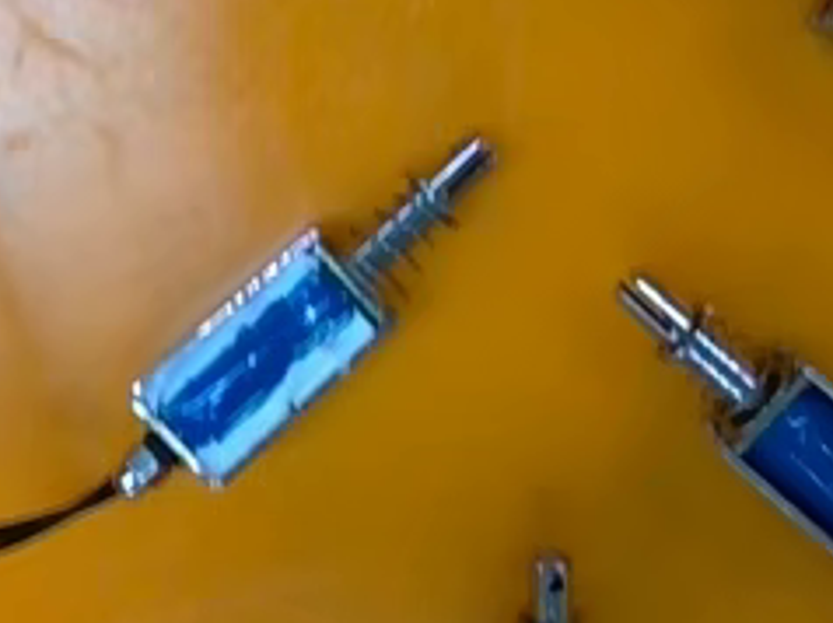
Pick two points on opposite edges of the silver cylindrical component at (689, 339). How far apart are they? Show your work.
Actual span ≈ 2.3 cm
Edge pixels: (624, 281), (762, 405)
Span in pixels = sqrt((762 - 624)^2 + (405 - 281)^2) = 186 px
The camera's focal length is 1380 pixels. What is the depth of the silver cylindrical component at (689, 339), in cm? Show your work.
Distance from the camera = focal length * actual span / span in pixels = 1380 * 2.3 / 186 = 17.1 cm
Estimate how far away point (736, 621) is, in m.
0.19
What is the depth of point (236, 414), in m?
0.17
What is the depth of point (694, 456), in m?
0.18
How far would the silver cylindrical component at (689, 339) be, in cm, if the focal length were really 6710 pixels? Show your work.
Distance from the camera = focal length * actual span / span in pixels = 6710 * 2.3 / 186 = 83.0 cm
